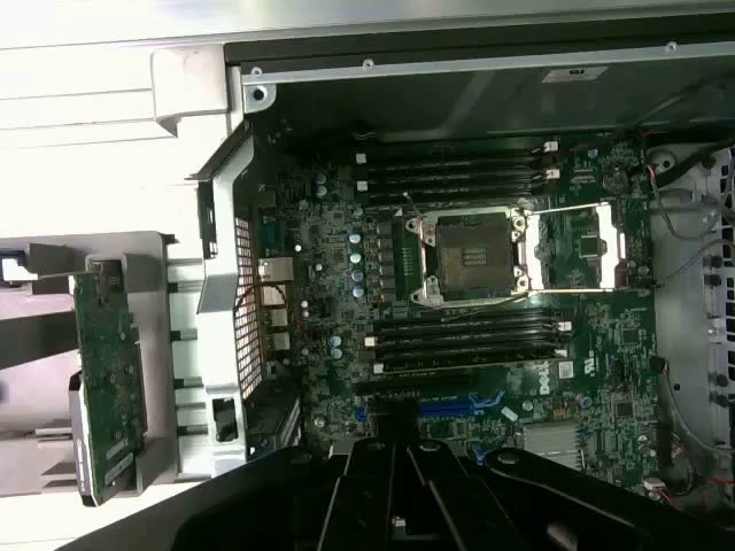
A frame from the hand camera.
Along the viewing direction, how far away is the gpu near column 110, row 385, in cm?
31.3 cm
Is the spot at pixel column 628, row 122 more distant from the camera than 60 cm?
No
What's the depth of the spot at pixel column 558, row 265 in this frame, in cm?
35.4 cm
distance the gpu near column 110, row 385 and the spot at pixel column 136, row 335
Give it in cm.
4.5 cm
the spot at pixel column 138, row 217 vs the spot at pixel column 99, row 339, which is further away
The spot at pixel column 138, row 217
